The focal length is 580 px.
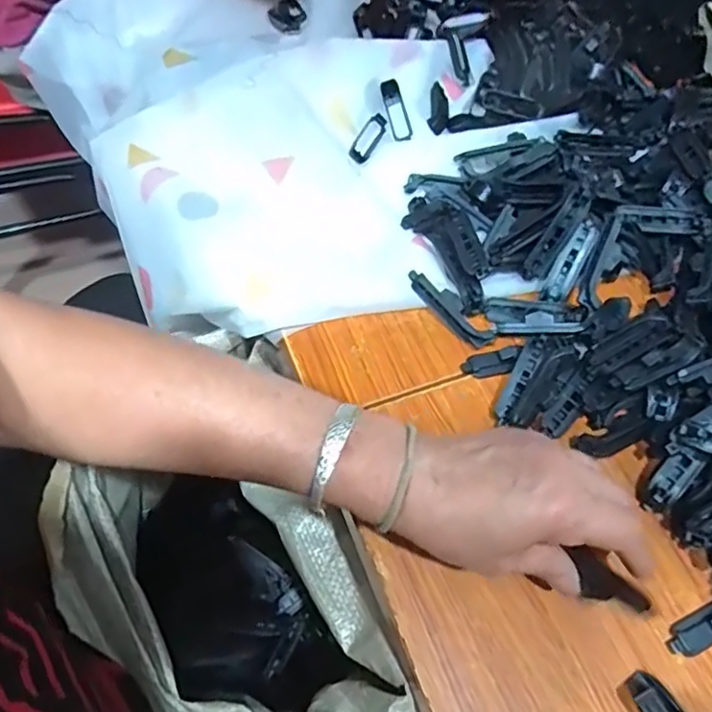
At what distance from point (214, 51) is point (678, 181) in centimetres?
42.9

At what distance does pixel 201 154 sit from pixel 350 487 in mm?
314

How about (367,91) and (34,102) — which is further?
(34,102)

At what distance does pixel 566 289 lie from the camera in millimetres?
435

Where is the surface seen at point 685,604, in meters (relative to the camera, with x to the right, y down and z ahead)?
(0.198, 0.149, 0.349)

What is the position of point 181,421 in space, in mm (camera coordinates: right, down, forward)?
(-85, 32, 285)

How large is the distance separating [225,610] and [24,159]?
698mm

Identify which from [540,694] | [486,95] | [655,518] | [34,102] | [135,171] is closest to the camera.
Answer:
[540,694]

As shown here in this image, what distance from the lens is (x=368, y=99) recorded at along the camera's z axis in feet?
1.652

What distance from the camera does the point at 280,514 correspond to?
1.483ft

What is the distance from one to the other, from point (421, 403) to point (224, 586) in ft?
1.006

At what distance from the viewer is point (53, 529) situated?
38.9 cm

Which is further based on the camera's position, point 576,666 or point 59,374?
point 576,666

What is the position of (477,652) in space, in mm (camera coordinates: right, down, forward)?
(68, 167, 328)

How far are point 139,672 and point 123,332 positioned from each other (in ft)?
0.785

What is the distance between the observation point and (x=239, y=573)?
0.574 metres

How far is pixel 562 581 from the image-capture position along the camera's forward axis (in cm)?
31.5

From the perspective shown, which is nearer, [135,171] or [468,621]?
[468,621]

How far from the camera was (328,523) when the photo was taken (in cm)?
45.3

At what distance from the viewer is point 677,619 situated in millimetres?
344

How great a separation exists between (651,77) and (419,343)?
0.409m

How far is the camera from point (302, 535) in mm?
441

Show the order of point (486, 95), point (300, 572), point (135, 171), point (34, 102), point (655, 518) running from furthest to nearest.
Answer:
point (34, 102), point (486, 95), point (135, 171), point (300, 572), point (655, 518)
